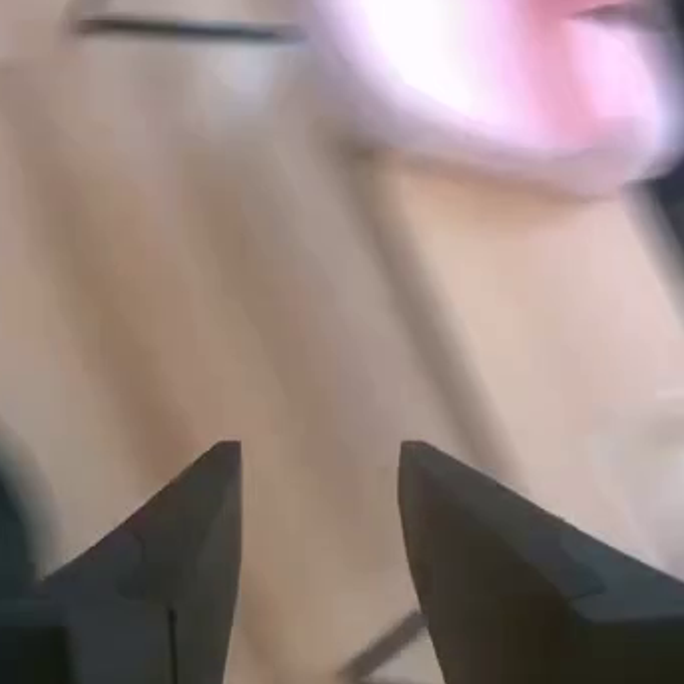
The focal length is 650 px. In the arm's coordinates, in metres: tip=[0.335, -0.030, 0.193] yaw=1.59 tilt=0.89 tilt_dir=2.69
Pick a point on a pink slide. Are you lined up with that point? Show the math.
Pink slide: pixel (505, 80)
Where the gripper would land if lowered straight down: (55, 561)
Gap right in the picture ≈ 0.124 m
Gap up in the picture ≈ 0.185 m
Picture right, in the arm's axes = (cos(yaw), sin(yaw)) = (cos(1.59), sin(1.59)) = (-0.019, 1.000)
Picture up, in the arm's axes = (-sin(yaw), cos(yaw)) = (-1.000, -0.019)
Move = gap right × picture right + gap up × picture up = 0.124 × (-0.019, 1.000) + 0.185 × (-1.000, -0.019) = (-0.187, 0.120) m
New position = tip + move = (0.335, -0.030) + (-0.187, 0.120) = (0.148, 0.090) m
Distance to move = √((-0.187)² + 0.120²) = 0.222 m
Lined up (within 0.02 m)? 0.222 ≥ 0.02, so no
